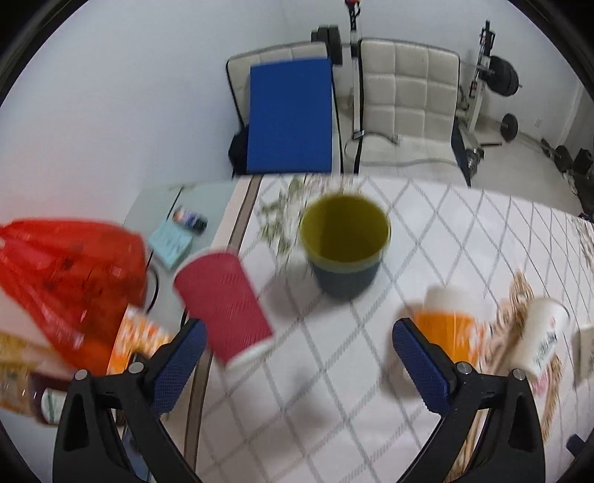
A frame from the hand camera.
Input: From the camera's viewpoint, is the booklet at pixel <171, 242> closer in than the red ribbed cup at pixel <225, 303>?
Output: Nope
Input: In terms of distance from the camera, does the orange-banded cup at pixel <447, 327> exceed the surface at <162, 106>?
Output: Nope
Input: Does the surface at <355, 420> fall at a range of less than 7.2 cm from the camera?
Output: Nope
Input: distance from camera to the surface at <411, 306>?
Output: Maybe 0.224 m.
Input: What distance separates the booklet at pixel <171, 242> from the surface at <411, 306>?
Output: That's roughly 0.339 m.
